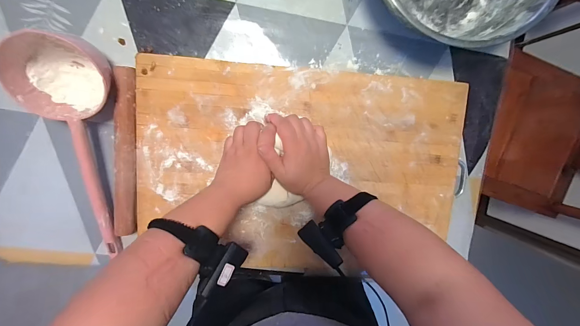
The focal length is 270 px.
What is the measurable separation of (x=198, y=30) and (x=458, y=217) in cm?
59.9

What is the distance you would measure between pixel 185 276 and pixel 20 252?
385 mm

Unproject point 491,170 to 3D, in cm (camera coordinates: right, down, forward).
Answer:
(66.5, 2.4, 87.5)

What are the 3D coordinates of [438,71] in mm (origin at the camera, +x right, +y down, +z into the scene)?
(268, -165, 479)

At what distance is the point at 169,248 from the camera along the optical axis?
10.54 inches

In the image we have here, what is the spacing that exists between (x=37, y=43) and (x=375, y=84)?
0.500 metres

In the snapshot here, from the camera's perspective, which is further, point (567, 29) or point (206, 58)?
point (567, 29)

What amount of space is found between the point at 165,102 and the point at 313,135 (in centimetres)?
24.2

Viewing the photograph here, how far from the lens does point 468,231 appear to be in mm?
533

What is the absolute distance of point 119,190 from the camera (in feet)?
1.393

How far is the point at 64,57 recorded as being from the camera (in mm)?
394

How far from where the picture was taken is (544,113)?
0.888 m

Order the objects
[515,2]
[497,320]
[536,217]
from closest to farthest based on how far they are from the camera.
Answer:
[497,320] < [515,2] < [536,217]

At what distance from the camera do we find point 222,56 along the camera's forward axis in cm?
43.4

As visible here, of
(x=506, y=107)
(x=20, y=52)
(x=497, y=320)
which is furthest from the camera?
(x=506, y=107)

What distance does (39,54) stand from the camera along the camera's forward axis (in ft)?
1.227

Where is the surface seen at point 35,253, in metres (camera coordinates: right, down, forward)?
(-0.431, 0.154, 0.449)

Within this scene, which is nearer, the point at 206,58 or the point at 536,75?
the point at 206,58

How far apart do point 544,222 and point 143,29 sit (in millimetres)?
1449

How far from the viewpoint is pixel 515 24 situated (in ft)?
1.306

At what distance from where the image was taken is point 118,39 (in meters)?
0.419

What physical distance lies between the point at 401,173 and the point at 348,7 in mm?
301

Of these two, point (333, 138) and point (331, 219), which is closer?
point (331, 219)
